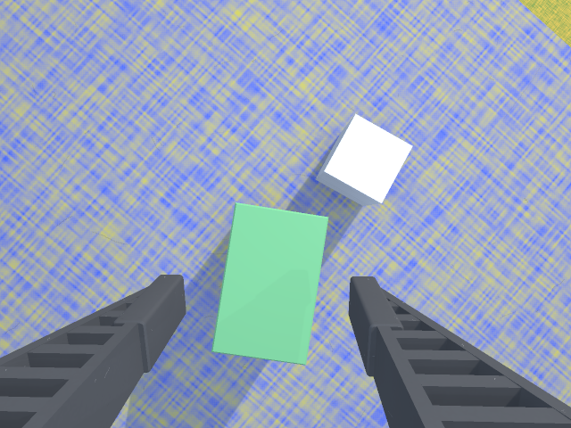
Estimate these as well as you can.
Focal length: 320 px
Operator: The block at (269, 283) is how far from the camera? Use millimetres.
Robot: Approximately 159 millimeters.
Operator: Let me know how far beyond the cube at (364, 162) the spot at (294, 20) sits along the viewing direction. Use millimetres.
Robot: Approximately 40 millimeters.
Operator: How far are the spot at (425, 18) and the block at (269, 283) from each other? Use millimetres.
Robot: Approximately 227 millimeters.
Operator: Find the real distance, not the image one, between the spot at (187, 408) and the cube at (364, 162). Use millimetres.
Robot: Approximately 209 millimeters.
Operator: how far the spot at (368, 382) from the spot at (175, 45)
Use millimetres.
Robot: Approximately 282 millimeters.
